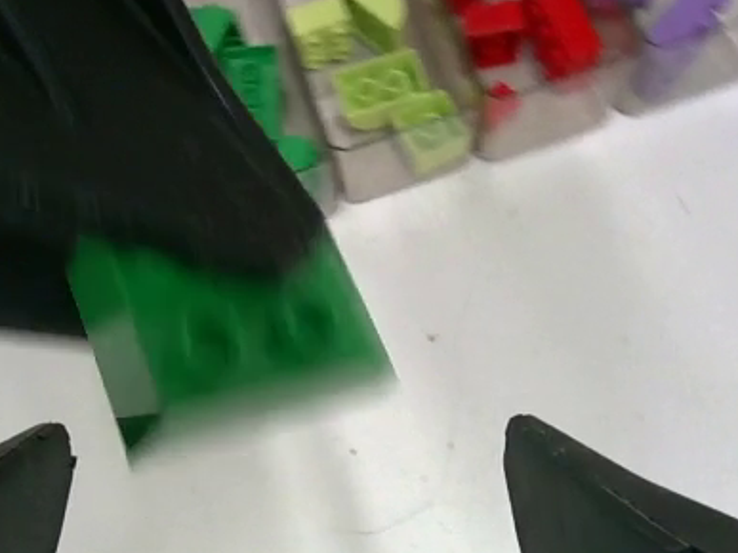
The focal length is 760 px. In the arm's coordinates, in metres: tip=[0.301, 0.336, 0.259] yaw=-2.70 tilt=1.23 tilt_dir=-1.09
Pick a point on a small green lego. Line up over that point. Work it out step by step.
Small green lego: at (374, 0)
Going straight down, the gripper lands at: (286, 436)
Offset right in the image ≈ 0.021 m
Offset up in the image ≈ 0.288 m
Image right, in the arm's axes = (cos(yaw), sin(yaw)) = (cos(-2.70), sin(-2.70)) = (-0.904, -0.427)
Image up, in the arm's axes = (-sin(yaw), cos(yaw)) = (0.427, -0.904)
Move = offset right × image right + offset up × image up = 0.021 × (-0.904, -0.427) + 0.288 × (0.427, -0.904) = (0.104, -0.269) m
Goal = tip + move = (0.301, 0.336) + (0.104, -0.269) = (0.405, 0.067) m
Length of the move = √(0.104² + (-0.269)²) = 0.288 m
Already lined up (within 0.02 m)? 0.288 ≥ 0.02, so no
